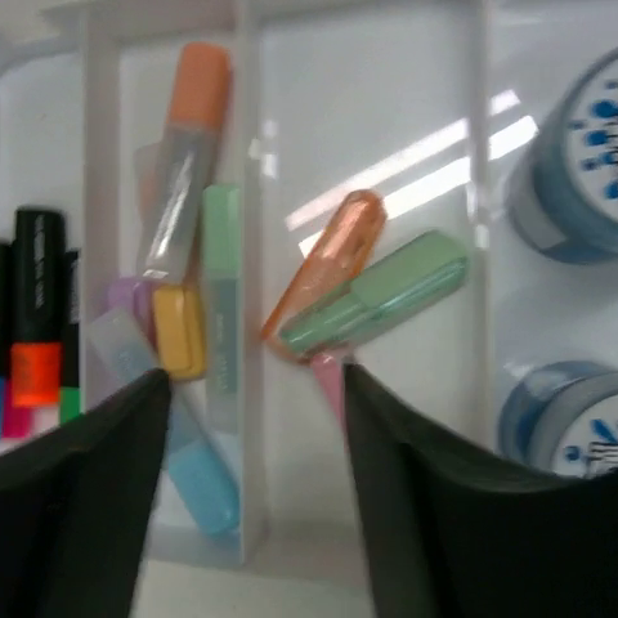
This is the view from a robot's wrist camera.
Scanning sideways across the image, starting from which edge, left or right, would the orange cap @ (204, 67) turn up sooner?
left
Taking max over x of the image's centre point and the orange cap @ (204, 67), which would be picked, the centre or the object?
the centre
